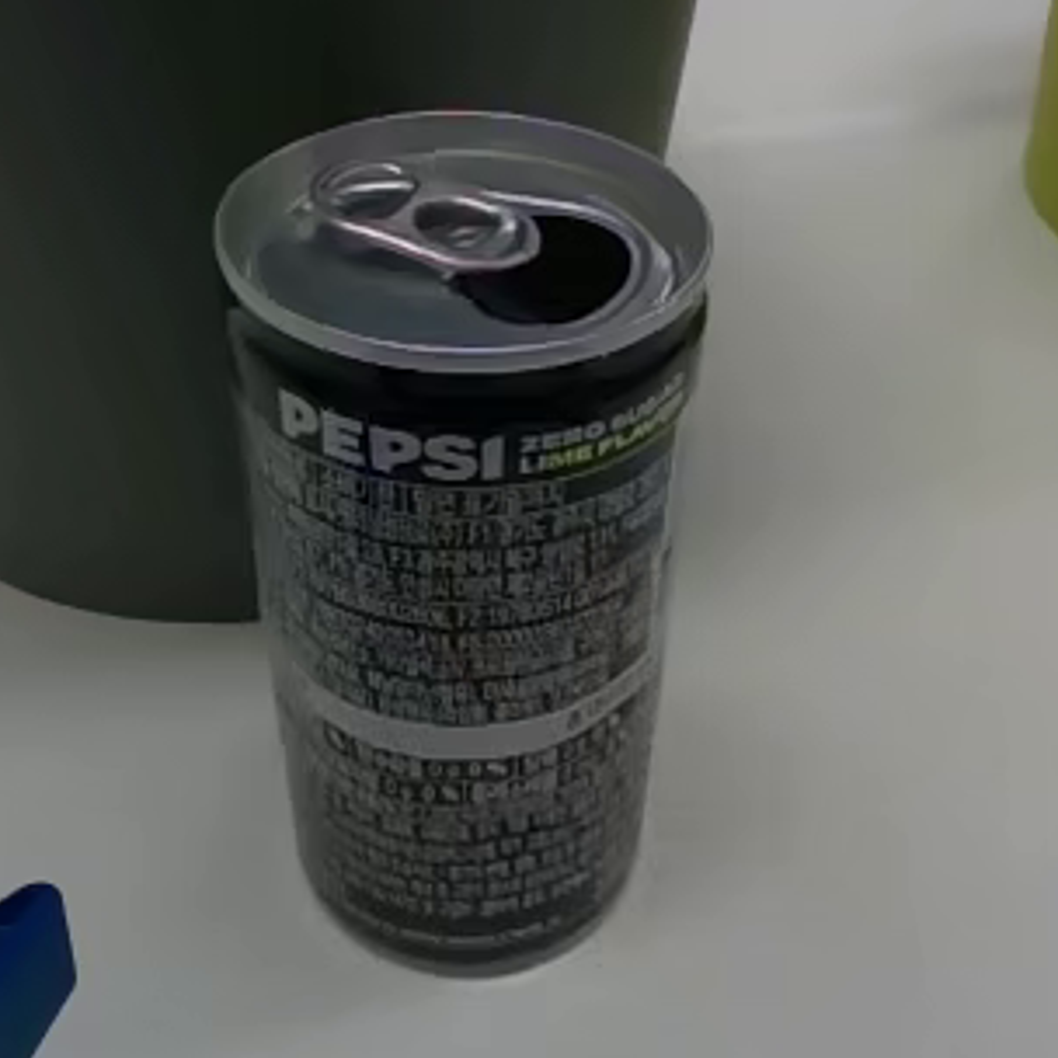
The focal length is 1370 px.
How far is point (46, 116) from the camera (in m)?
0.17
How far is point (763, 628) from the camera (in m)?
0.25
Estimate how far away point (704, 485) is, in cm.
27.9
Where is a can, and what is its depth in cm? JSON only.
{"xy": [461, 408], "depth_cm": 13.0}
